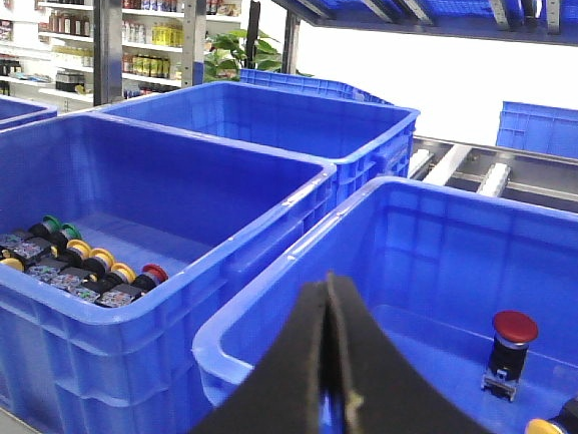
In this shot, the vertical image direction of the red button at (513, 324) with respect to the crate at (207, 208) is down.
To place the red button at the box at (212, 107), the robot would have to move it horizontally to the left in the image.
Since the red button won't move, the crate at (207, 208) must go to the right in the image to meet it.
toward the box at (212, 107), the camera-relative depth direction for the crate at (207, 208): farther
Along the camera's depth axis, the red button relative to the crate at (207, 208) is closer.
the on-screen vertical direction for getting the box at (212, 107) to the red button is down
